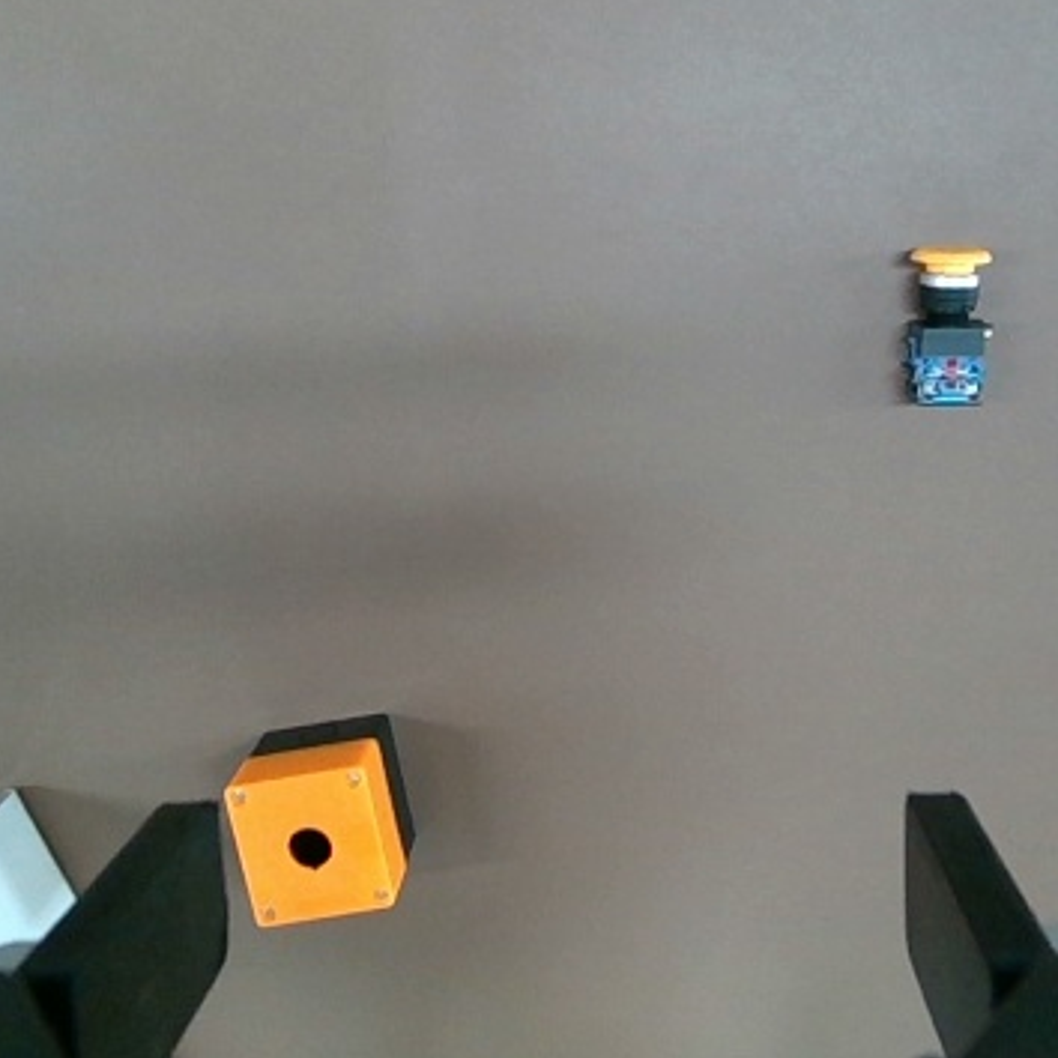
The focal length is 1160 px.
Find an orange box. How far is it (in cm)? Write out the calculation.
Location: (318, 802)
Edges: (304, 726), (335, 915)
Apparent span = sqrt((335 - 304)^2 + (915 - 726)^2) = 192 px
Real span ≈ 9.7 cm
Distance from the camera = focal length * real span / apparent span = 1160 * 9.7 / 192 = 58.6 cm
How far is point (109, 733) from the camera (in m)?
0.628
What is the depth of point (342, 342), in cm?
59.4
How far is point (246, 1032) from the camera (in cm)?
65.9
